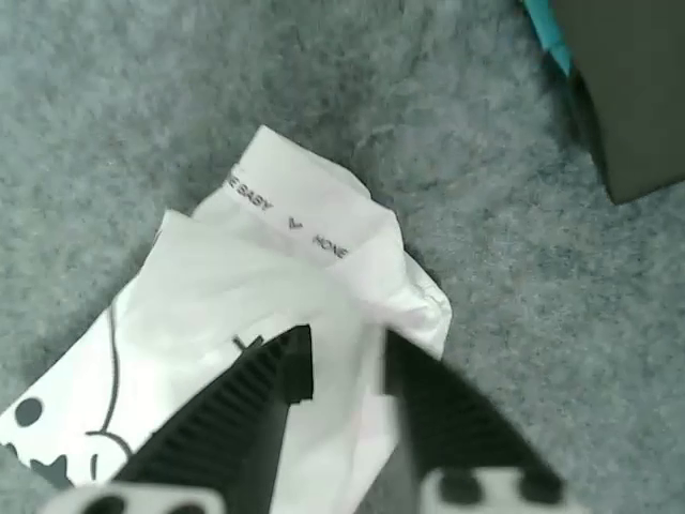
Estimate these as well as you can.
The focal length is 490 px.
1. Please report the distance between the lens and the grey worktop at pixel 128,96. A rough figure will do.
0.15 m
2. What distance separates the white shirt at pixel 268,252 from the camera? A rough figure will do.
0.15 m
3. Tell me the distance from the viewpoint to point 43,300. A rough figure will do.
0.17 m
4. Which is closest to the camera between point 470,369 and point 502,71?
Point 502,71
